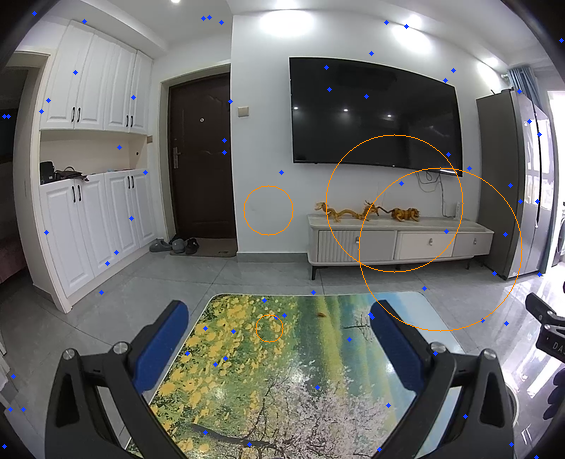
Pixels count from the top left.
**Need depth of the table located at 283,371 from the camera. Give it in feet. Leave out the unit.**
1.1

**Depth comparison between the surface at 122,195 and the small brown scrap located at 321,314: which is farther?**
surface at 122,195

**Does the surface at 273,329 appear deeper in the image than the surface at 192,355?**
Yes.

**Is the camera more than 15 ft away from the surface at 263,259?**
No.

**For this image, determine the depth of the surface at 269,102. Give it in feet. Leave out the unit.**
4.8

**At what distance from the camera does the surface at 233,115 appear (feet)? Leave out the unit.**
5.0

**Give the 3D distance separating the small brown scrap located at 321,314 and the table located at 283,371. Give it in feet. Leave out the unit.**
0.6

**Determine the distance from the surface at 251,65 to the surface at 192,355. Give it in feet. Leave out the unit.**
6.4

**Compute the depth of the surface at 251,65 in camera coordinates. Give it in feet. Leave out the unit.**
4.5

